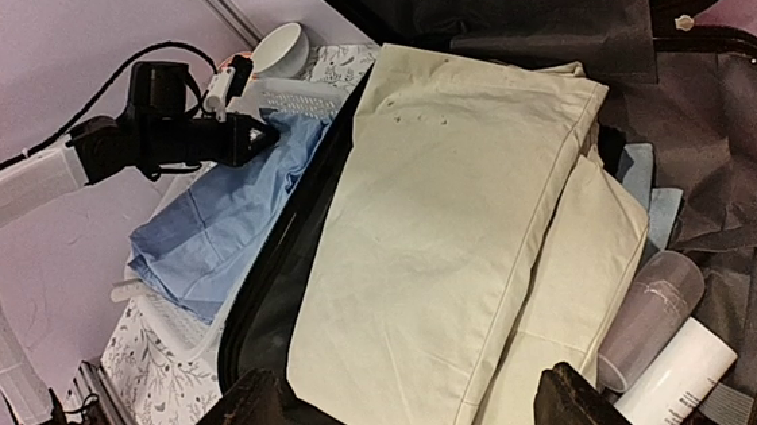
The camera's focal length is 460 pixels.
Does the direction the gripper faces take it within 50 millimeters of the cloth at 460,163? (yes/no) no
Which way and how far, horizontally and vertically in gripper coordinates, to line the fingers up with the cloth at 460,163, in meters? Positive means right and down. 0.043, 0.063
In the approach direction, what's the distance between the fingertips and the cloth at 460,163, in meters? 0.241
